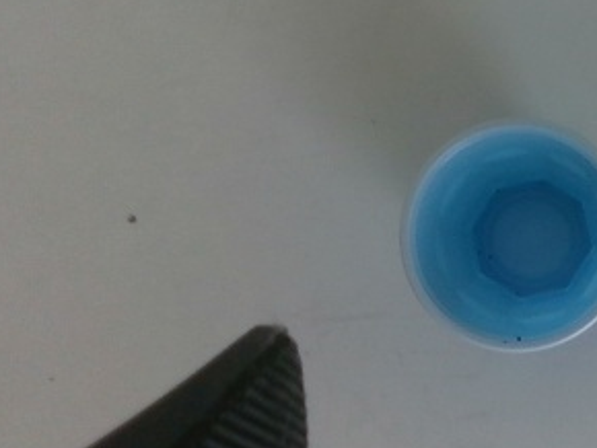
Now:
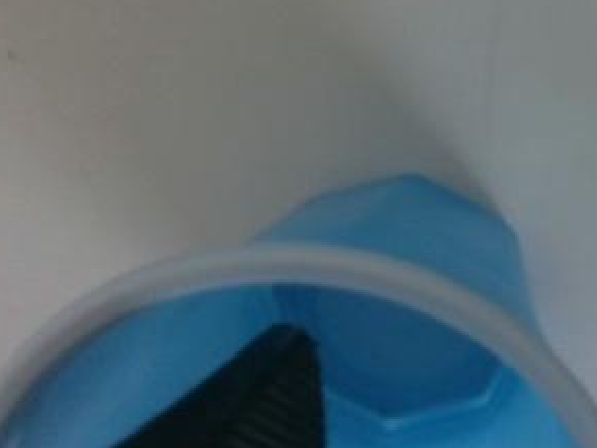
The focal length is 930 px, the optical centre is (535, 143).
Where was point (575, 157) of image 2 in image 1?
out of view
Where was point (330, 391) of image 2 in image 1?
[488, 279]
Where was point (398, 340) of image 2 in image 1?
[522, 258]
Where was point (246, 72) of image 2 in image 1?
[463, 123]
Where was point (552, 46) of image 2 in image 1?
out of view
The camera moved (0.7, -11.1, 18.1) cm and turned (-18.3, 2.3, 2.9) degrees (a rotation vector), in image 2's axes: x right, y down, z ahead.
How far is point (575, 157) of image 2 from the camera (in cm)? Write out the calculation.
Same point in image 1: out of view, so can't triangulate
Depth by eye ~ 17.7 cm
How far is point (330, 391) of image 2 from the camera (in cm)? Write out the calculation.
Same point in image 1: (488, 279)
Lens distortion: small
Corrected for the turn = (488, 279) rotated by (18.3, -2.3, -2.9) degrees = (449, -17)
Disparity in y = -17 - 391 = -408 px
Pixels from centre = -17 - 143 = -160 px
Depth = (focal length * move down - pixels from centre * move ahead) / disparity = (930 * (-11.1) - (-160) * 18.1) / (-408) = (-10323 - (-2896)) / (-408) = -7427 / (-408) = 18.2 cm
